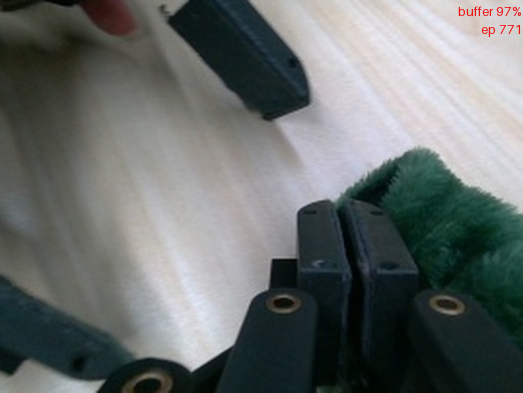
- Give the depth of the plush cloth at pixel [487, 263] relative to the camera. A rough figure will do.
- 7 cm
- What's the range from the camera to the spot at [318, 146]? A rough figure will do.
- 13 cm
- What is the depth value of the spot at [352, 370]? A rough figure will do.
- 7 cm
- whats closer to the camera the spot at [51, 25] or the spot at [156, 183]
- The spot at [156, 183]
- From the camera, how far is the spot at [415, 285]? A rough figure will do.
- 6 cm
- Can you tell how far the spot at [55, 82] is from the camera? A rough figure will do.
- 15 cm
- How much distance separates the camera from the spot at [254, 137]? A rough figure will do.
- 14 cm
